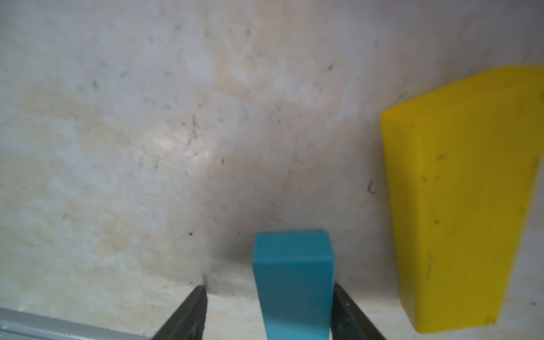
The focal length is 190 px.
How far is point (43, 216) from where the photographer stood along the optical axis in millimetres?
77

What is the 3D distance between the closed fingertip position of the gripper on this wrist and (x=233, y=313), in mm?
28

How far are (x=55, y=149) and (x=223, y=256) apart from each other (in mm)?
67

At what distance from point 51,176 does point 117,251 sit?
3.7 centimetres

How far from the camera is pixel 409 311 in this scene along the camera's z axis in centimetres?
7.7

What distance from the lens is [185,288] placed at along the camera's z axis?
95mm

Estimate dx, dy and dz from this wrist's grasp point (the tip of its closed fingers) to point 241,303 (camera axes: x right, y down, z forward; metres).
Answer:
(-0.015, 0.010, 0.003)

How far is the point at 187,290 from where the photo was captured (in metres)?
0.10

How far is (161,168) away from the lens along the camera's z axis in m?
0.06

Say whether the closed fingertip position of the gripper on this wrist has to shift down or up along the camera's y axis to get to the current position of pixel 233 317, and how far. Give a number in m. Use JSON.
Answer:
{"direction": "down", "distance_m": 0.021}

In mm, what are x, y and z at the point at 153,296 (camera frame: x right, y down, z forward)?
(-61, 58, 100)

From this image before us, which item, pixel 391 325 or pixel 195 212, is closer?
pixel 195 212

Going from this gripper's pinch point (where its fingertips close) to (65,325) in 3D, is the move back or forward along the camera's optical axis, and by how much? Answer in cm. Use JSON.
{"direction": "forward", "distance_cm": 2.5}

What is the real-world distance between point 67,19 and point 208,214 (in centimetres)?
6.1

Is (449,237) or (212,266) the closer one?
(449,237)

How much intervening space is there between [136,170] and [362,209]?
3.10 inches

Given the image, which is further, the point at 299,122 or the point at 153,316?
the point at 153,316

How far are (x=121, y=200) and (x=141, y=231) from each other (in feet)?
0.05

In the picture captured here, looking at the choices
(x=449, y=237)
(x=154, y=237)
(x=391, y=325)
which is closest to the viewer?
(x=449, y=237)

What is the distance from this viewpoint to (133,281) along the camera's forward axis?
3.72 inches

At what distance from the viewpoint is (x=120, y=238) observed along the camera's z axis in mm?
80

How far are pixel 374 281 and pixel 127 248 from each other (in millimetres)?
110

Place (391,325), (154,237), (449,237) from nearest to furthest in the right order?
1. (449,237)
2. (154,237)
3. (391,325)

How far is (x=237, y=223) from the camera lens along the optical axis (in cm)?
7.3

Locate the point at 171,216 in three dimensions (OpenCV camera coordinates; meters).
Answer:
(-0.037, 0.014, 0.073)

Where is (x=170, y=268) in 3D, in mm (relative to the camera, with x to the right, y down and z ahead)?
(-45, 39, 88)

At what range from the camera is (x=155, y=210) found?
7.2cm
